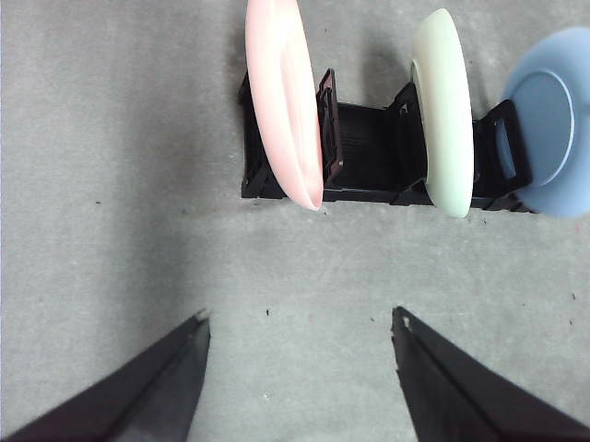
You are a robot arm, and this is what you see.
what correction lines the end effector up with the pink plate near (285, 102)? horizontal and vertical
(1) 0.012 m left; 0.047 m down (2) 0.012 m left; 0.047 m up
2

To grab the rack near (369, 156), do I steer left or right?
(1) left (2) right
2

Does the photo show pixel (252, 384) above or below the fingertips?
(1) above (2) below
2

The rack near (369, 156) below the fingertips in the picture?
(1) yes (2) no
2

